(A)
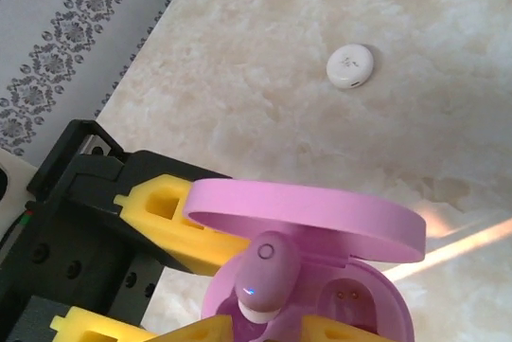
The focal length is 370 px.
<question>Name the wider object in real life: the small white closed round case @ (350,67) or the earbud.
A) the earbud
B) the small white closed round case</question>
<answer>B</answer>
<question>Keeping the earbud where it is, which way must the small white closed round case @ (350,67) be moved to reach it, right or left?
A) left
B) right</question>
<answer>A</answer>
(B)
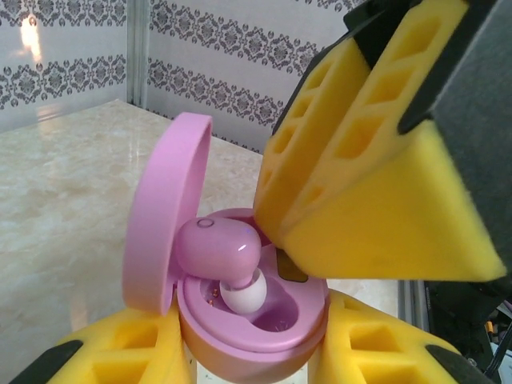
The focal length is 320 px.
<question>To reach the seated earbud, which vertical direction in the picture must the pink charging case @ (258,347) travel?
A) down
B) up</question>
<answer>B</answer>
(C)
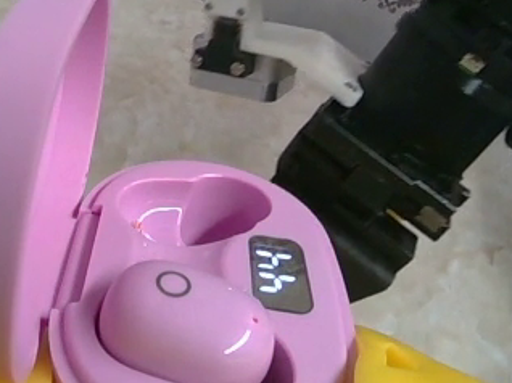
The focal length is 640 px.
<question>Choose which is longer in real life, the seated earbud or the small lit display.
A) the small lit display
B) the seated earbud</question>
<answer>B</answer>
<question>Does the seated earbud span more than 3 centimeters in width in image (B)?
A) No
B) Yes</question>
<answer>A</answer>
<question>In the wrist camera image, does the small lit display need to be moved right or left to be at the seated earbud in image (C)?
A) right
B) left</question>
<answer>B</answer>
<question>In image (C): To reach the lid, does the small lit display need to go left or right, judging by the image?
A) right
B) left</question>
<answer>B</answer>
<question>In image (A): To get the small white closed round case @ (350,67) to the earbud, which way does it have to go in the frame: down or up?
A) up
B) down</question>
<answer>B</answer>
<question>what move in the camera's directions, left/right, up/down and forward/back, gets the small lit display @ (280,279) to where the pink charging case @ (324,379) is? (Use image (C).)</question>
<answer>0.3 centimeters to the right / 0.9 centimeters down / 1.5 centimeters back</answer>
